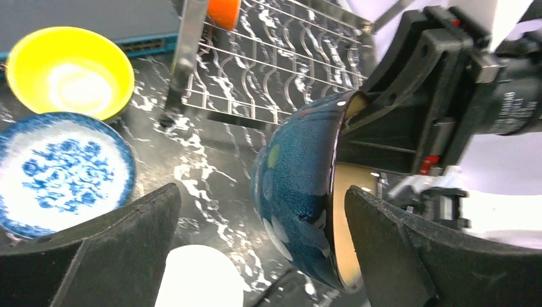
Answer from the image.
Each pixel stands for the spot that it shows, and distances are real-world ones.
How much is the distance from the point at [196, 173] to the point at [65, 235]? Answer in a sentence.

The distance is about 32.8 cm.

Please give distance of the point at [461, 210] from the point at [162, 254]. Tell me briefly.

About 44.6 cm apart.

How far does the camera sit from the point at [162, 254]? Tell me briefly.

Looks like 12.3 cm.

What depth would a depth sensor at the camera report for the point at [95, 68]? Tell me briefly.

34.0 cm from the camera.

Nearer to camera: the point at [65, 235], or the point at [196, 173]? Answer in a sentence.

The point at [65, 235] is closer to the camera.

